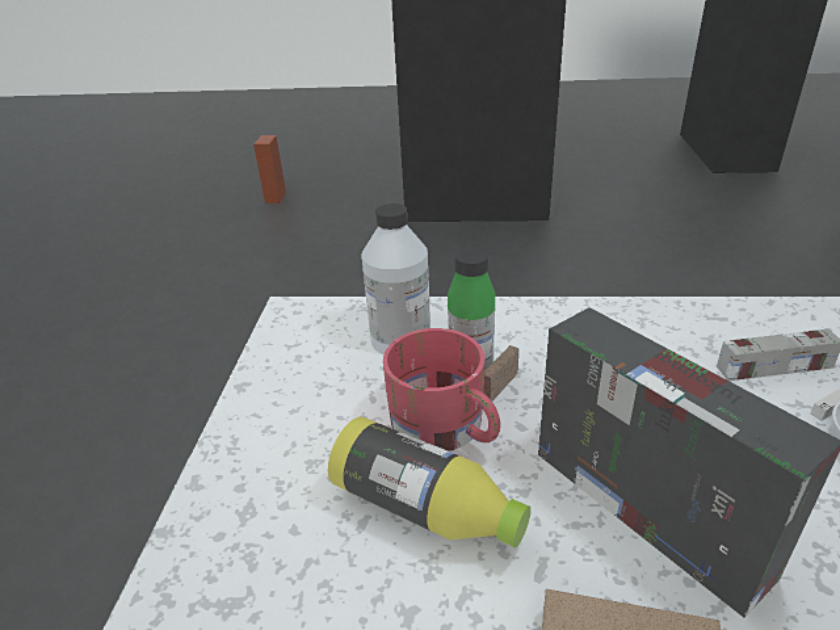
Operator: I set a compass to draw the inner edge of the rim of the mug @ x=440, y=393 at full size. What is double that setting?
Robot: About 8 cm
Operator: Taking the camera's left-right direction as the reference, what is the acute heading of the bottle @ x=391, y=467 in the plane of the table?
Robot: About 31°
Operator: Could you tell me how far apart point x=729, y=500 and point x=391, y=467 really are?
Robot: About 22 cm
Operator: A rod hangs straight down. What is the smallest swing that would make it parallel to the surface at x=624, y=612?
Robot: About 90°
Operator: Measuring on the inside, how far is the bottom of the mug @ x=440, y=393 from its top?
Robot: About 7 cm
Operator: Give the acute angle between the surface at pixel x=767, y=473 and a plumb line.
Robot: About 0°
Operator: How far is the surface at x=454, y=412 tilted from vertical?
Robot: About 1°
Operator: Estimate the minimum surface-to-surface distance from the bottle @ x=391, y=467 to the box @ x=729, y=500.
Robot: About 6 cm
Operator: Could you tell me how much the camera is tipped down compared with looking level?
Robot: About 34°
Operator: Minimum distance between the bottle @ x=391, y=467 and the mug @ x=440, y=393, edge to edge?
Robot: About 2 cm
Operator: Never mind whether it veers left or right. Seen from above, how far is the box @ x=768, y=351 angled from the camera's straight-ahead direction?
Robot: About 84°
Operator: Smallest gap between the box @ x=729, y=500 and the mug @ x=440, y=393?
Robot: About 3 cm
